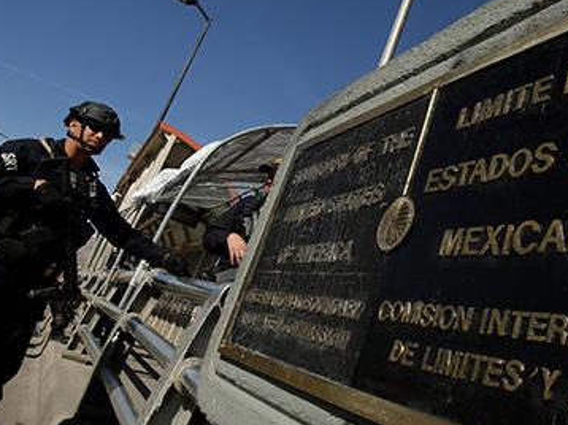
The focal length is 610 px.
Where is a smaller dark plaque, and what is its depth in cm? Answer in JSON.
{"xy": [329, 246], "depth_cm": 164.5}
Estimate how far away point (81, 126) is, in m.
2.56
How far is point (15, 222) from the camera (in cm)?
234.8
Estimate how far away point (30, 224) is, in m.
2.39
